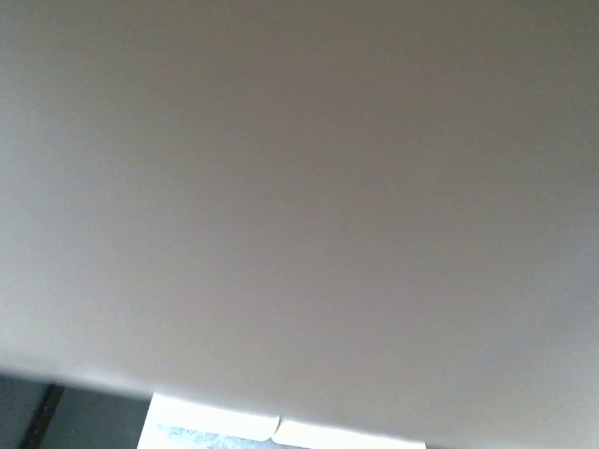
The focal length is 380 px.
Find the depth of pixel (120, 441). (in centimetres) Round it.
It's 10 centimetres away.
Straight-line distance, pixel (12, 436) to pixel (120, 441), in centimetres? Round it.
About 4 centimetres, straight-line.
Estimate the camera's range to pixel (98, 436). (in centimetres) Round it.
I'd estimate 9 centimetres.
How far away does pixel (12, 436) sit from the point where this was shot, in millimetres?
Roughly 69 millimetres from the viewpoint.
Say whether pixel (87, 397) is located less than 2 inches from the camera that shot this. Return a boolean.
false
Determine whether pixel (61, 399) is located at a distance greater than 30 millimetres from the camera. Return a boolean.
true
